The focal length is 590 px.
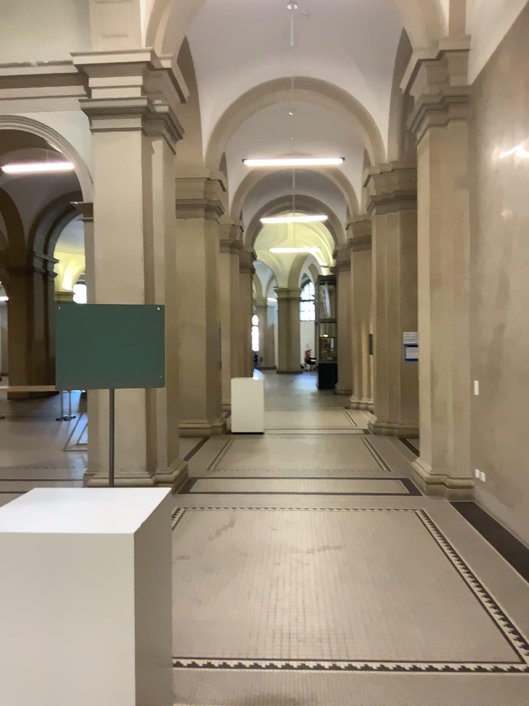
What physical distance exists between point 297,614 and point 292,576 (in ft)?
1.84

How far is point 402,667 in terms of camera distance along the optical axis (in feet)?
9.40

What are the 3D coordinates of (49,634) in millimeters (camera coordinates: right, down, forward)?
(-717, 968, 1968)

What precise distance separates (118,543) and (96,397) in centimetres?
95

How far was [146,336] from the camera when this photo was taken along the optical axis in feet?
9.32

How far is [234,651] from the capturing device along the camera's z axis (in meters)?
3.06

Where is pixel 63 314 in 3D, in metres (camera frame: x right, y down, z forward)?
(-0.94, -0.14, 2.75)

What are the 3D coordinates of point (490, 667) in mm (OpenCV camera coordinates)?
(1104, 1565, 2855)

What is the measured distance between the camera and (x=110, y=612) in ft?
6.43

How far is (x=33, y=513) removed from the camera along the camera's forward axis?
2119 mm

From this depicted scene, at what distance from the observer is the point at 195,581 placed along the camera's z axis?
3.92 metres

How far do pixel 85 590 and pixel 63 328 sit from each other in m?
1.25

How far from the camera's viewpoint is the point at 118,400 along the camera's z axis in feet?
9.25

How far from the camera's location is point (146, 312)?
287cm

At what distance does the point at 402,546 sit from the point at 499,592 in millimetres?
932

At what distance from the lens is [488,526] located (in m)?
4.92
